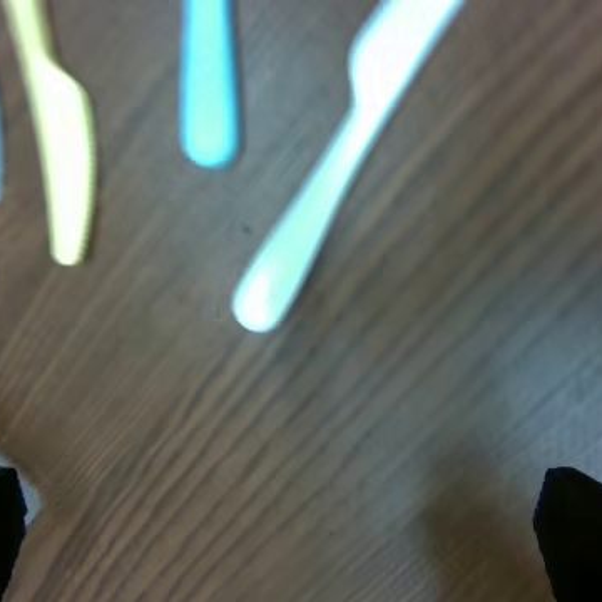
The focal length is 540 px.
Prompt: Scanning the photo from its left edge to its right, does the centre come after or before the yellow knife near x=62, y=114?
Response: After

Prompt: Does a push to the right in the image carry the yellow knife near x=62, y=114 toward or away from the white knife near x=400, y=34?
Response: Toward

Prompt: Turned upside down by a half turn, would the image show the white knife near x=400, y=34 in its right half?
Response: No

